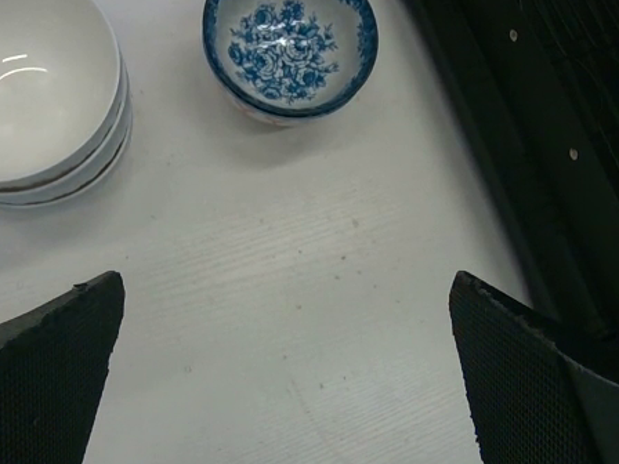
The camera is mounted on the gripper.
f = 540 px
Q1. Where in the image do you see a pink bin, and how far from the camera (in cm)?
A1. There isn't a pink bin in this view.

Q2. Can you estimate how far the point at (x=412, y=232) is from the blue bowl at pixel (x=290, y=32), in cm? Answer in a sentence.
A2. The estimated distance from the point at (x=412, y=232) to the blue bowl at pixel (x=290, y=32) is 17.7 cm.

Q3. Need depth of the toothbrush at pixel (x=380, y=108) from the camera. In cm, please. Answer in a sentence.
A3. No toothbrush in view, so I can't say.

